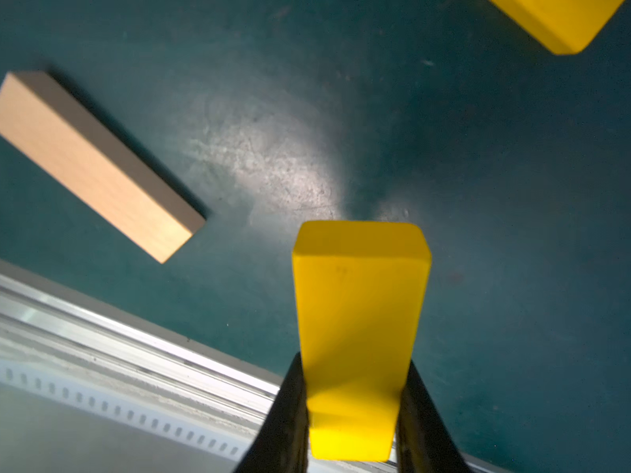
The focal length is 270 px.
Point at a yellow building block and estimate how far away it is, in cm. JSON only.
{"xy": [361, 265], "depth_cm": 5.6}
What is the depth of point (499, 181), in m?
0.126
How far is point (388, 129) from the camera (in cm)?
11.8
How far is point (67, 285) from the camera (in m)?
0.174
